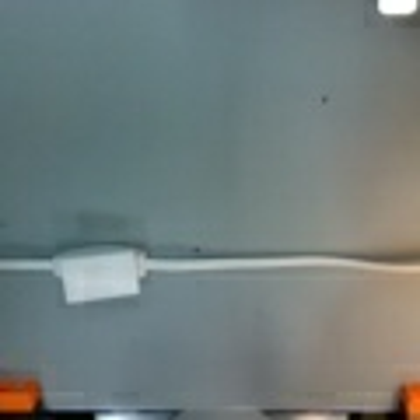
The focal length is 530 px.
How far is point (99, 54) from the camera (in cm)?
30.5
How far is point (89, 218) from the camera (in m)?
0.338
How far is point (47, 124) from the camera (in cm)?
31.9
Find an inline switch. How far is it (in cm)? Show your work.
Position in the image: (96, 274)
Edge pixels: (62, 277), (145, 267)
Apparent span = √((145 − 62)² + (277 − 267)²) = 84 px
True span ≈ 5.0 cm
Depth = focal length × true span ÷ apparent span = 530 × 5.0 ÷ 84 = 31.5 cm
